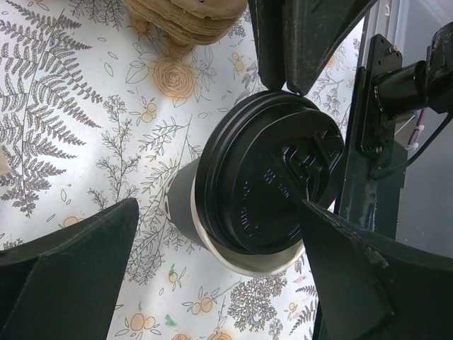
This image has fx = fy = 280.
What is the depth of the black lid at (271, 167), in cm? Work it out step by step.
True span ≈ 8.1 cm
Opposite edges: (215, 238), (317, 109)
Apparent span = √((317 − 215)² + (238 − 109)²) = 164 px
Distance from the camera = focal length × true span / apparent span = 280 × 8.1 / 164 = 13.8 cm
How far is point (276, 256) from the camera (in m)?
0.152
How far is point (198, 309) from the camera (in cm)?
24.6
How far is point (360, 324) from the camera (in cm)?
8.5
